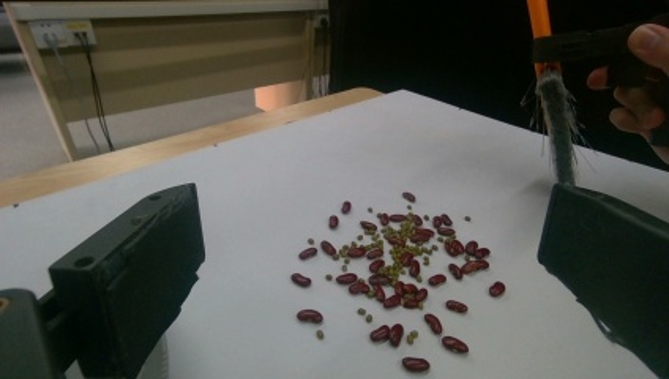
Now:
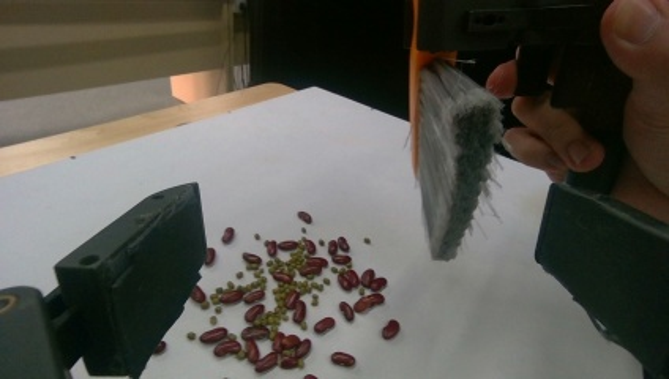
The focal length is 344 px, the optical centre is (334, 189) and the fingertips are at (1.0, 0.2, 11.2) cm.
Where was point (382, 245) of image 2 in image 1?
[482, 223]
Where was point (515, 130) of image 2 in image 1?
[616, 109]
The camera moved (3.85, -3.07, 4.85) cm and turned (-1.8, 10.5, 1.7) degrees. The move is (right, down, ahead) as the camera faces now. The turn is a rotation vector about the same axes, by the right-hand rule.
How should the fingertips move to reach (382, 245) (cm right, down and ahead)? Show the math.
Same point in image 1: (482, 223)
Lens distortion: small
Corrected for the turn = (482, 223) rotated by (1.8, -10.5, -1.7) degrees = (412, 207)
Parallax in y = 207 - 245 = -38 px
Pixels from centre = 207 - 189 = 18 px
Depth = (focal length × move down - pixels from centre × move ahead) / parallax = (344 × (-3.07) - 18 × 4.85) / (-38) = (-1056.08 - 87.3) / (-38) = -1143.38 / (-38) = 30.1 cm
Right of the camera = (x - centre x) × depth / focal length = (382 - 334) × 30.1 / 344 = 4.2 cm
Down from the camera = (y - centre y) × depth / focal length = (245 - 189) × 30.1 / 344 = 4.9 cm
Offset = (right, down, depth) - fingertips = (4.2, 4.9, 30.1) - (1.0, 0.2, 11.2) = (3.2, 4.7, 18.9) cm
Between the fingers? no
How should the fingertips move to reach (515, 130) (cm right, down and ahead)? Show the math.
Same point in image 1: (616, 109)
Lens distortion: small
Corrected for the turn = (616, 109) rotated by (1.8, -10.5, -1.7) degrees = (523, 101)
Parallax in y = 101 - 130 = -29 px
Pixels from centre = 101 - 189 = -88 px
Depth = (focal length × move down - pixels from centre × move ahead) / parallax = (344 × (-3.07) - (-88) × 4.85) / (-29) = (-1056.08 - (-426.8)) / (-29) = -629.28 / (-29) = 21.7 cm
Right of the camera = (x - centre x) × depth / focal length = (515 - 334) × 21.7 / 344 = 11.4 cm
Down from the camera = (y - centre y) × depth / focal length = (130 - 189) × 21.7 / 344 = -3.7 cm
Offset = (right, down, depth) - fingertips = (11.4, -3.7, 21.7) - (1.0, 0.2, 11.2) = (10.4, -3.9, 10.5) cm
Between the fingers? no
